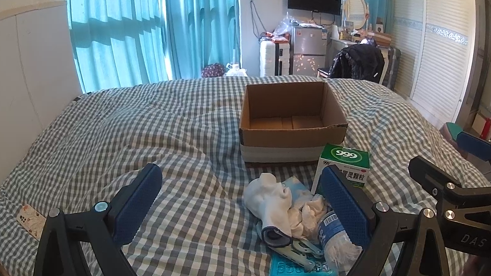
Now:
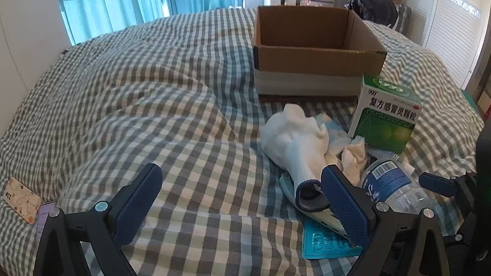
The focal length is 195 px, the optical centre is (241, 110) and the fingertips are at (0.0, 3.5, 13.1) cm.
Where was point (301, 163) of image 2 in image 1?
[266, 216]
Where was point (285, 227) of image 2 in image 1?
[256, 257]
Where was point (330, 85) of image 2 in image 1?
[301, 154]
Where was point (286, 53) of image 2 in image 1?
[263, 134]
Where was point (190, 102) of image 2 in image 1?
[192, 168]
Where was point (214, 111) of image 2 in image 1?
[210, 175]
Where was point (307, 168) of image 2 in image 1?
[269, 220]
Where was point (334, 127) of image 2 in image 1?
[300, 187]
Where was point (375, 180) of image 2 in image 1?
[324, 226]
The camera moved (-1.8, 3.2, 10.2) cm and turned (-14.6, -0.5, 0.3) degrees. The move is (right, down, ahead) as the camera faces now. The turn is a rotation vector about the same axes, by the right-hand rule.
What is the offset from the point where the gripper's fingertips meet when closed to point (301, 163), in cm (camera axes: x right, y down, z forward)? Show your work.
In image 1: (266, 216)
Lens distortion: large, but it mostly cancels out here
Corrected for the turn = (266, 216) rotated by (14.6, 0.5, -0.3) degrees = (266, 158)
Parallax in x = 266 - 301 = -35 px
Pixels from centre = 266 - 241 = 25 px
Depth = (focal length · move right - pixels from centre · move ahead) / parallax = (195 · (-1.8) - 25 · 10.2) / (-35) = (-351 - 255) / (-35) = -606 / (-35) = 17.3 cm
Right of the camera ≈ 5.6 cm
Down from the camera ≈ 5.0 cm
Offset = (right, down, depth) - fingertips = (5.6, 5.0, 17.3) - (0.0, 3.5, 13.1) = (5.6, 1.5, 4.2) cm
Between the fingers? no
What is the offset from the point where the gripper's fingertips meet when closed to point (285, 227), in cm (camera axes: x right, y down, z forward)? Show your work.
In image 1: (256, 257)
Lens distortion: too large to triangulate
Estimated depth ≈ 16.0 cm
Right of the camera ≈ 4.3 cm
Down from the camera ≈ 11.4 cm
Offset = (right, down, depth) - fingertips = (4.3, 11.4, 16.0) - (0.0, 3.5, 13.1) = (4.3, 7.9, 2.9) cm
Between the fingers? no
